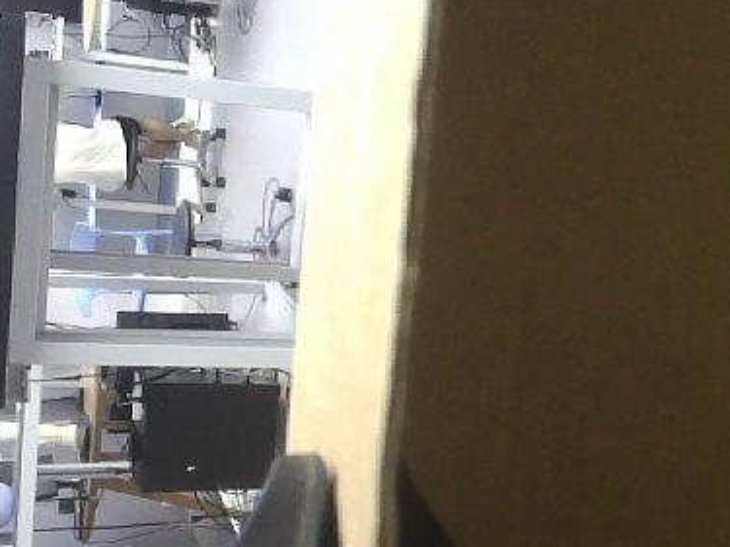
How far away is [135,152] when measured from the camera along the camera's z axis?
14.512 feet

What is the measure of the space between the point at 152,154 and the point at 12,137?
2863 mm

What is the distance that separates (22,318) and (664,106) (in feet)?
5.759

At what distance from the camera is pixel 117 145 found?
441.2 centimetres

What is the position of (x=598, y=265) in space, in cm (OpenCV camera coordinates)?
(2.3, -0.1, 9.4)

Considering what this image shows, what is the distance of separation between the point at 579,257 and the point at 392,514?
0.030 meters

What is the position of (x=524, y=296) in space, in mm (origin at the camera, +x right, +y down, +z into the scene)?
(15, 2, 93)

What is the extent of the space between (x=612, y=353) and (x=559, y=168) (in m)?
0.020

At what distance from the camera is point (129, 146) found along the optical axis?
14.529ft

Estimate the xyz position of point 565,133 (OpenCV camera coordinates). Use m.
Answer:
(0.019, -0.013, 0.091)

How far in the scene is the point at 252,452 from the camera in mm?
2803

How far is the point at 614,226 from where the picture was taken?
0.094 meters

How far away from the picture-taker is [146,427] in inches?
105.46

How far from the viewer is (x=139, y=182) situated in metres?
4.542

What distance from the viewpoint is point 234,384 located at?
2751 mm

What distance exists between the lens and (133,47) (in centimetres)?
473.1
